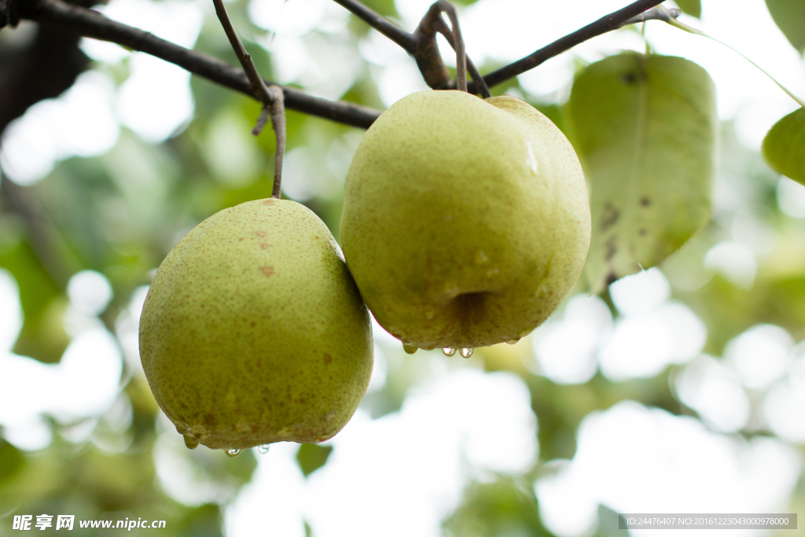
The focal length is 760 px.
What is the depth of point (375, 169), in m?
0.233
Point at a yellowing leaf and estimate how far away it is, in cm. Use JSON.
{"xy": [644, 158], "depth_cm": 33.6}
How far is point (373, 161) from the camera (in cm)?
23.4
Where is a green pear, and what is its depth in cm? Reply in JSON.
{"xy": [464, 219], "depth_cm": 21.9}
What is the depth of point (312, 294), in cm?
23.7
